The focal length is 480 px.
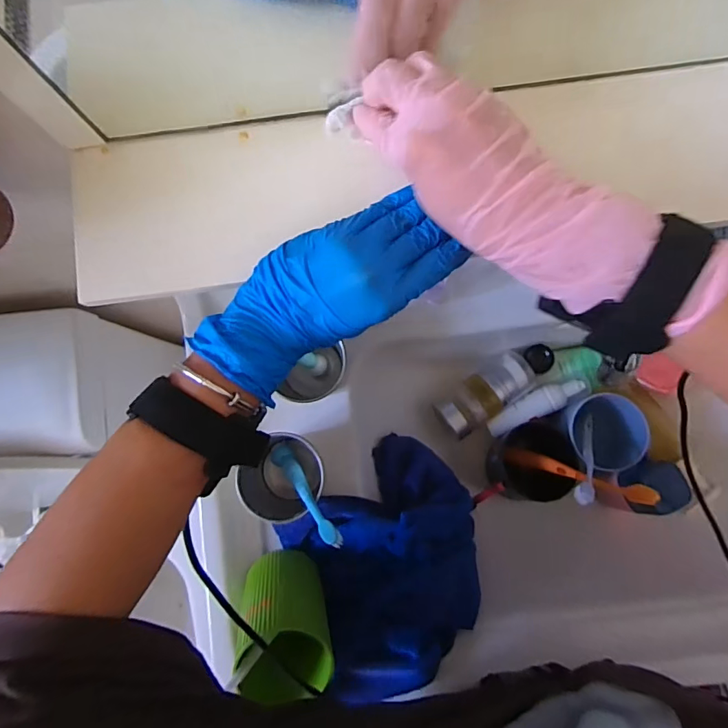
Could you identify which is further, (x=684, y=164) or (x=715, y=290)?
(x=684, y=164)

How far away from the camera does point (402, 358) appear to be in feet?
1.78

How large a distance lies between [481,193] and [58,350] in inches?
19.83

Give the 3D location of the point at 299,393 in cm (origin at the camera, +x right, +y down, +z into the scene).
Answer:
(-7.0, 3.2, 52.4)

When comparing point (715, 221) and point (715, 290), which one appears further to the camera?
point (715, 221)

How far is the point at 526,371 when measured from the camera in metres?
0.57

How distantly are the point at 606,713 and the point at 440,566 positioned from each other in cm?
19.7

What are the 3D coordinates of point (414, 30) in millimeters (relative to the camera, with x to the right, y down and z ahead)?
(27, -180, 259)

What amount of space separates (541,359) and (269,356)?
1.336ft

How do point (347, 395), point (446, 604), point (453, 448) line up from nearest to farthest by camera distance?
point (446, 604) < point (347, 395) < point (453, 448)

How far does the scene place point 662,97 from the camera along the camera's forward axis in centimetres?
29.9

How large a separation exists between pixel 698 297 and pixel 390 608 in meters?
0.36

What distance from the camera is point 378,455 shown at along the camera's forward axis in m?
0.54

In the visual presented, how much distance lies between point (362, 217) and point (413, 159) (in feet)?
0.16

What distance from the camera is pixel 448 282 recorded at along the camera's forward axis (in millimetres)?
513

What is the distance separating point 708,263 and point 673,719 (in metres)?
0.23

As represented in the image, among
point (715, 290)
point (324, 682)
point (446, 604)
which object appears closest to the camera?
point (715, 290)

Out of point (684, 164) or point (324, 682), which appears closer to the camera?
point (684, 164)

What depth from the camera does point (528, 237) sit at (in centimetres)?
23.0

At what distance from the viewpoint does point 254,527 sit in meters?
0.49

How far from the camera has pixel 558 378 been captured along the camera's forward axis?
0.60m

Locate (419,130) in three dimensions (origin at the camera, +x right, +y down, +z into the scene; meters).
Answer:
(0.026, -0.110, 0.226)

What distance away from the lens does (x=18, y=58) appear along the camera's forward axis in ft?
0.76
